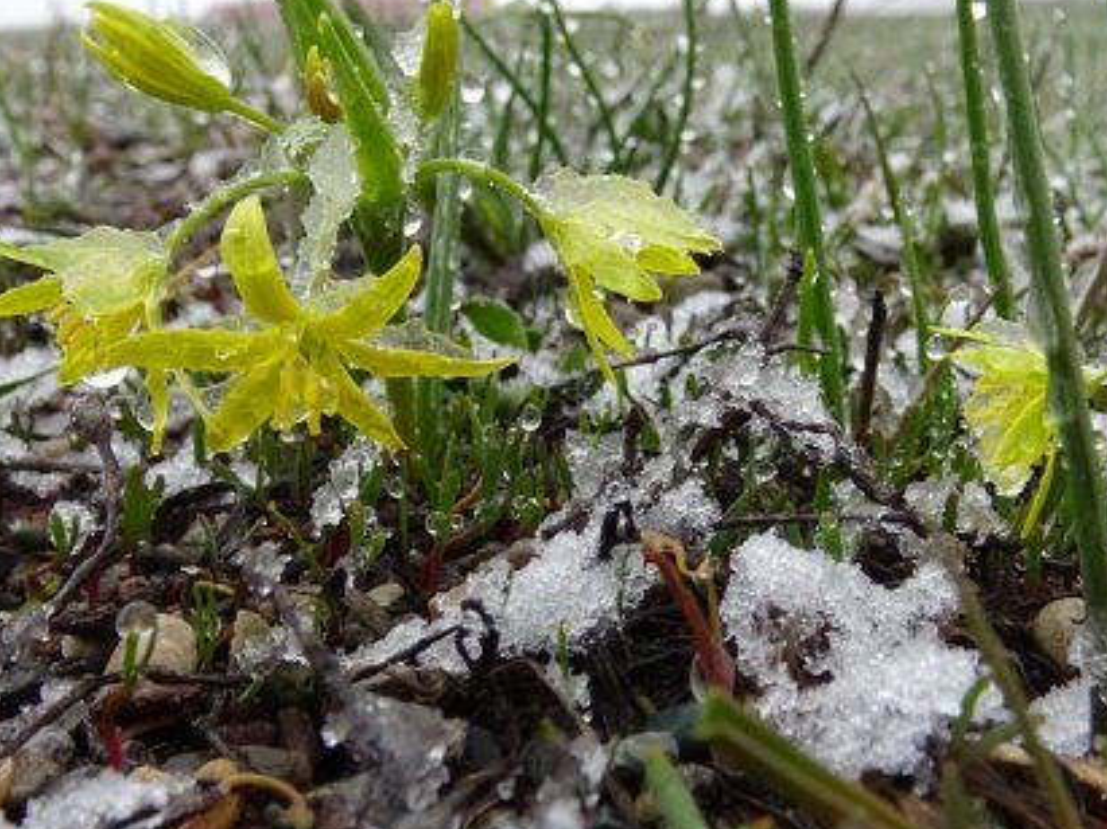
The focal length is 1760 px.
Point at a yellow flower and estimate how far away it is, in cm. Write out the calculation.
Location: (297, 345)
Endpoints: (117, 345), (510, 362)
Apparent span = √((510 - 117)² + (362 - 345)²) = 393 px
Real span ≈ 2.5 cm
Depth = focal length × real span / apparent span = 1760 × 2.5 / 393 = 11.2 cm
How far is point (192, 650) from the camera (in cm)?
12.6
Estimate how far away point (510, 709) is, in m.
0.113
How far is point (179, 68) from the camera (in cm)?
11.6
